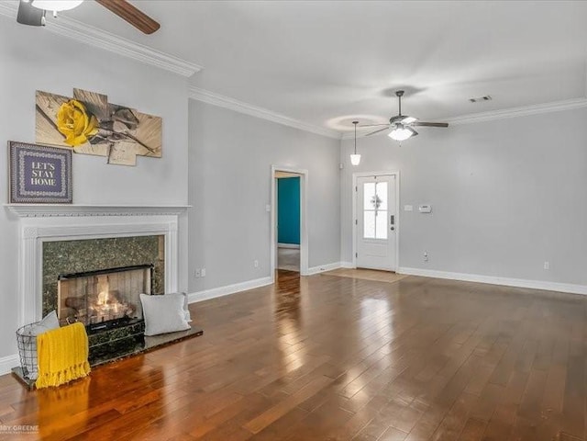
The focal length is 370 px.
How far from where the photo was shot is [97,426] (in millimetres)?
2318

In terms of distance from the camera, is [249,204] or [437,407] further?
[249,204]

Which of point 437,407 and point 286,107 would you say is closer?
point 437,407

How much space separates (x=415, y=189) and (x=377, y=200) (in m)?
0.85

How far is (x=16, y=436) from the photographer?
222cm

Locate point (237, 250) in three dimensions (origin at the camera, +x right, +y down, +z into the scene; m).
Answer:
(-0.90, 0.48, 5.98)

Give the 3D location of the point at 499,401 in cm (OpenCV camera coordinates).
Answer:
(144, 126, 262)

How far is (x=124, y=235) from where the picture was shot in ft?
12.8

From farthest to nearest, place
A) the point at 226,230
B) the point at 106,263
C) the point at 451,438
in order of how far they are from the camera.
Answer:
the point at 226,230, the point at 106,263, the point at 451,438

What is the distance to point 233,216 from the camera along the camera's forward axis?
19.4 feet

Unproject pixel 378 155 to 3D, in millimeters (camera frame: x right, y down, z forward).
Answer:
(1795, -1368, 7910)

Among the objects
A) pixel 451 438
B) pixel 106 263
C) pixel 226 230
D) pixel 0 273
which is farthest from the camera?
pixel 226 230

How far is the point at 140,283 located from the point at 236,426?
233 centimetres

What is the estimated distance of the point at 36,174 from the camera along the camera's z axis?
3246 millimetres

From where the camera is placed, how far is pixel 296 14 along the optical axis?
3.25 meters

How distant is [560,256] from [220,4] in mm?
6156

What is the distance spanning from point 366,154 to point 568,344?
5.22 meters

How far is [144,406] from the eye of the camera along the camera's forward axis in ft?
8.36

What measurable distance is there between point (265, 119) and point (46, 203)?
13.0ft

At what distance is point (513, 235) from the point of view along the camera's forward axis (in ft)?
21.0

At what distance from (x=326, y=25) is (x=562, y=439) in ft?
11.7

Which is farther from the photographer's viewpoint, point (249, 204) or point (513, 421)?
point (249, 204)

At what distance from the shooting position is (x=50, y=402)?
2611 millimetres
